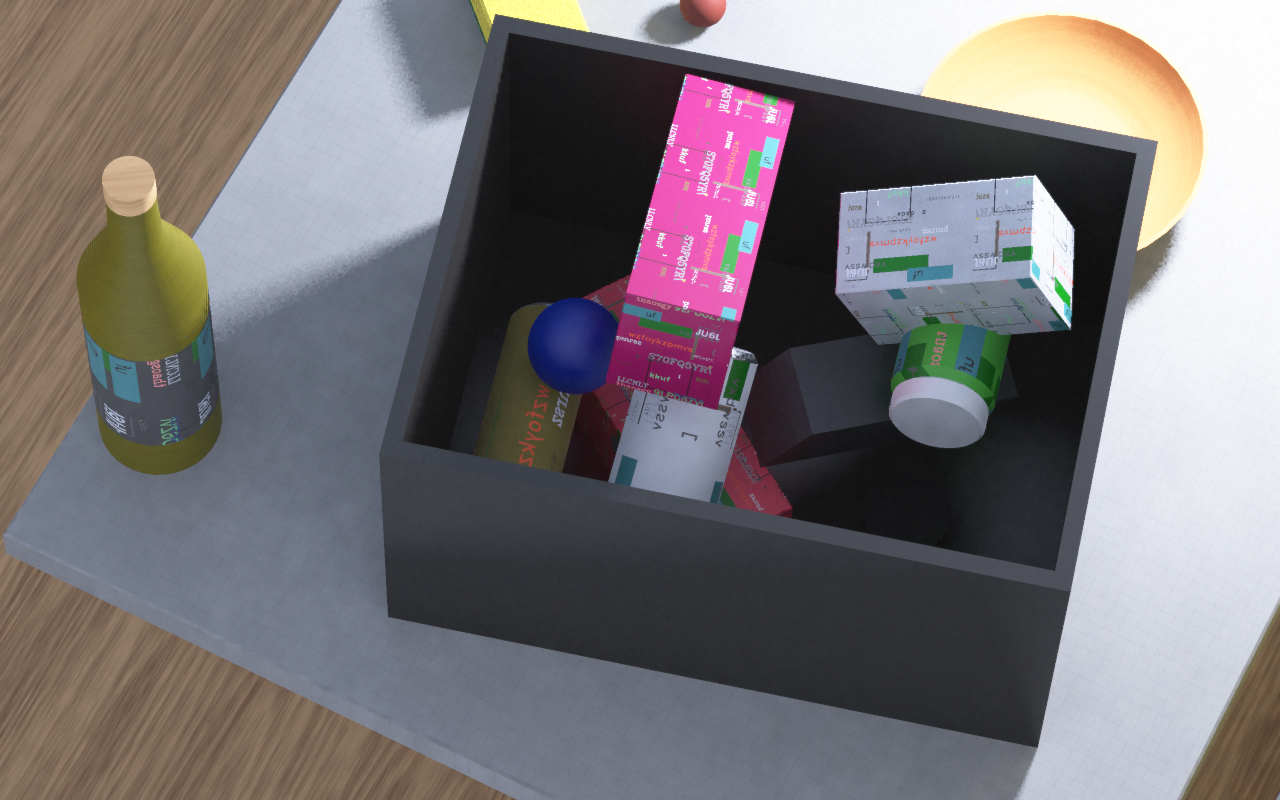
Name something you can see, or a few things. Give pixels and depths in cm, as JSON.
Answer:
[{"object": "ball", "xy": [572, 345], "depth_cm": 315.8}, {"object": "bottle", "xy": [148, 330], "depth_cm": 314.6}]

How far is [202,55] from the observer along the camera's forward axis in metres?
4.230

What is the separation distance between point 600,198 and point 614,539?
0.324 metres

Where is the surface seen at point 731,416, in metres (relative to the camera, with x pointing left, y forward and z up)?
(-0.054, 3.166, -0.010)

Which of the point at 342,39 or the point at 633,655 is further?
the point at 342,39

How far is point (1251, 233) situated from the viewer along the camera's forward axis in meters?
3.404

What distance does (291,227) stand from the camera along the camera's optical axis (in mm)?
3393

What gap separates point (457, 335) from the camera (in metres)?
3.248

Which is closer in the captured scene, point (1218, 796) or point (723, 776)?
point (723, 776)

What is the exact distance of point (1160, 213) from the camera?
11.107ft

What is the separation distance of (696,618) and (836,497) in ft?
0.562

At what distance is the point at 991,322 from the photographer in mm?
3157

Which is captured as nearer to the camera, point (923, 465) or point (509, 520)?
point (509, 520)

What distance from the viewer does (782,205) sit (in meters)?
3.319

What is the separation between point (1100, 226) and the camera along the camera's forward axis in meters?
3.260

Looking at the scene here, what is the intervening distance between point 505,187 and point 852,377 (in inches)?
11.34

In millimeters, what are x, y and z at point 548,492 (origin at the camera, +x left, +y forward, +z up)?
(52, 3073, -53)

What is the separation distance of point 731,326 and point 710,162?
0.126m
